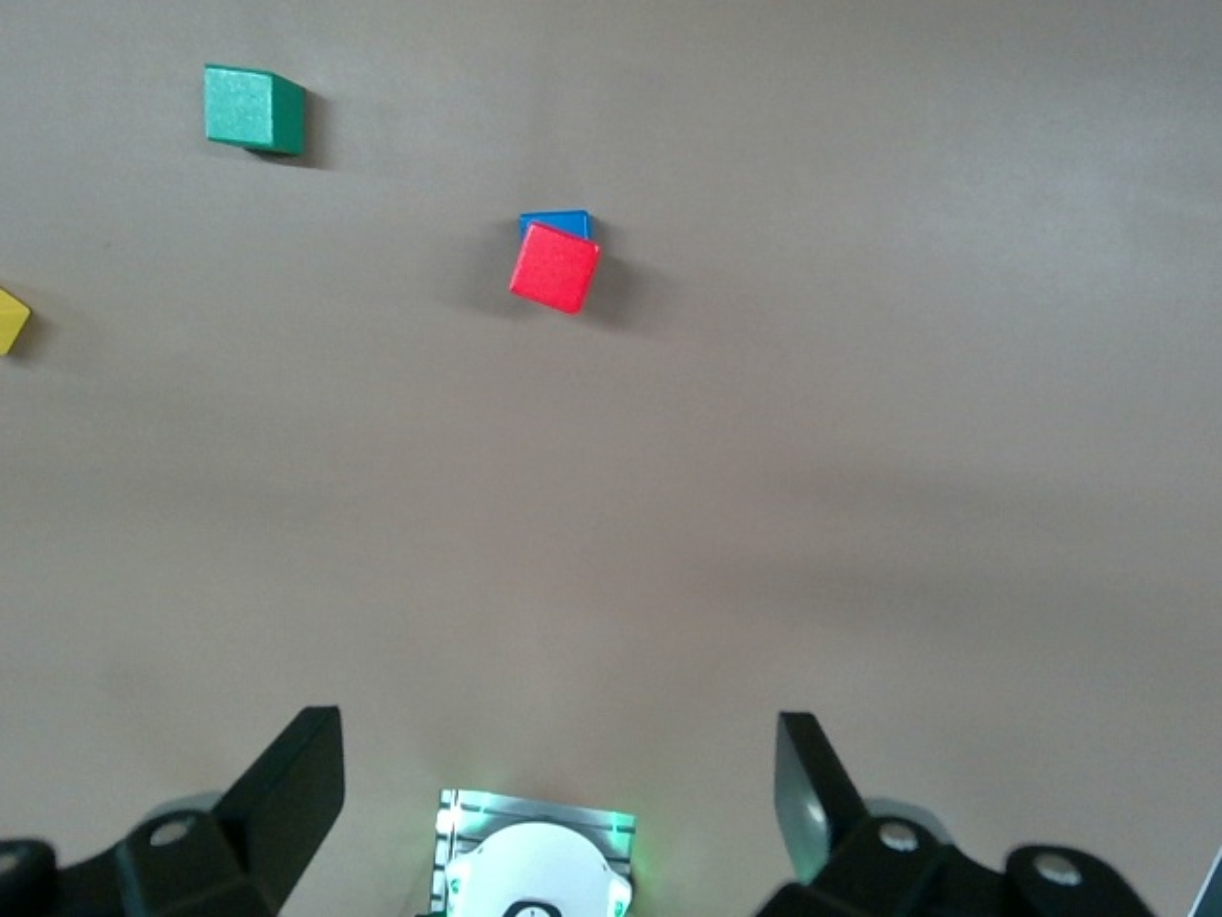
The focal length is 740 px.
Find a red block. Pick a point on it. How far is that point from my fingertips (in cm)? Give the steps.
Where the fingertips would meet: pixel (567, 730), depth ≈ 16.4 cm
Red block: pixel (554, 268), depth ≈ 49.5 cm
Ahead = object depth - fingertip depth = 49.5 - 16.4 = 33.1 cm
Right of the fingertips ≈ -3.0 cm
Down from the fingertips ≈ -18.9 cm
Distance = √(ahead² + right² + down²) = √(33.1² + (-3.0)² + (-18.9)²) = 38.2 cm
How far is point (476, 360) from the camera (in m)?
0.611
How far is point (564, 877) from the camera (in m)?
0.680
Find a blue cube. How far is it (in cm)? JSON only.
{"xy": [560, 218], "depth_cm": 53.6}
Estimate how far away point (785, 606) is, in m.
0.666
